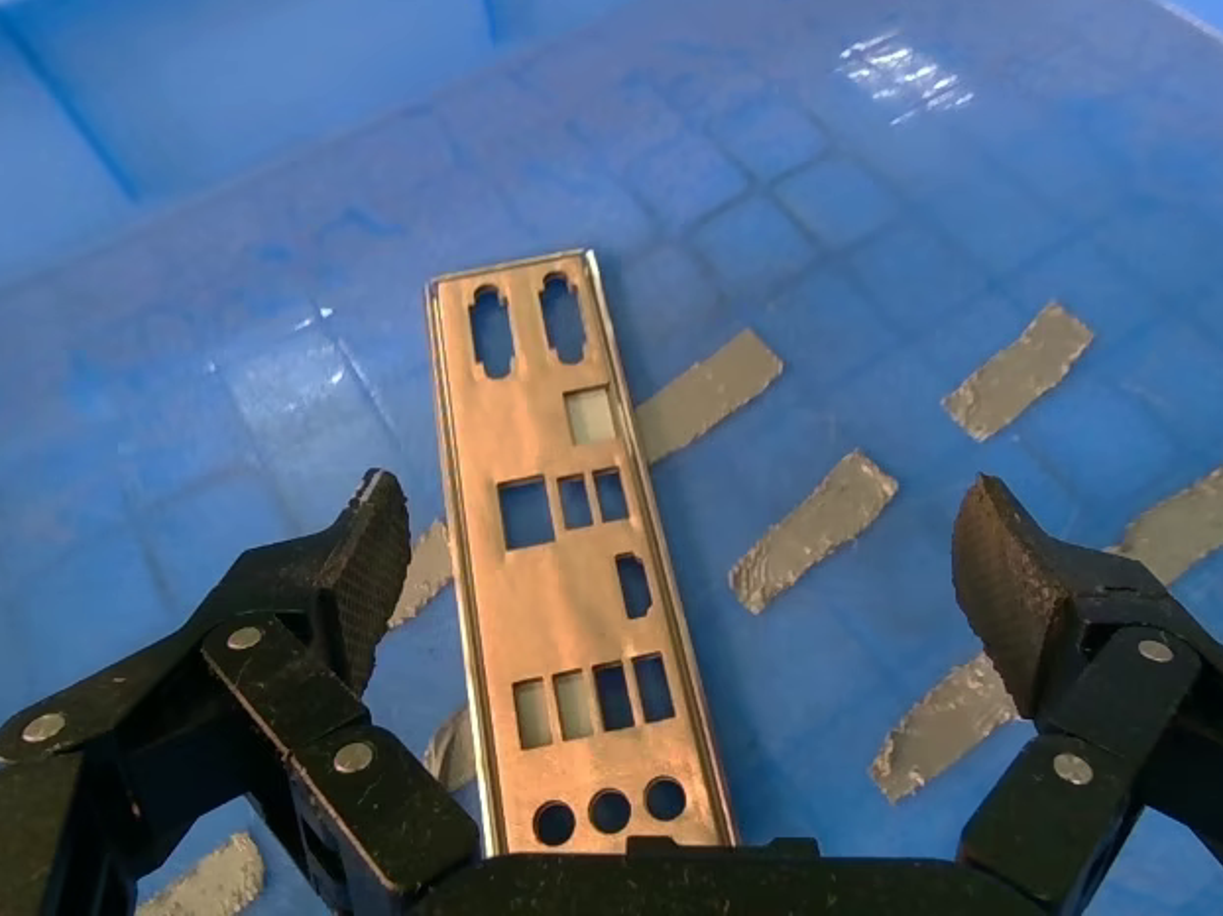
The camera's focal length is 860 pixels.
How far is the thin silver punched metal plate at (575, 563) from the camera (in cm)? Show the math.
Physical span ≈ 5.3 cm
Opposite edges: (456, 585), (664, 543)
Span in the image = √((664 - 456)² + (585 - 543)²) = 212 px
Distance from the camera = focal length × physical span / span in the image = 860 × 5.3 / 212 = 21.5 cm
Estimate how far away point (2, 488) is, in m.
0.237
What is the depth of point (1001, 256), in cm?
25.6
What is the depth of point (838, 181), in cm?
27.2
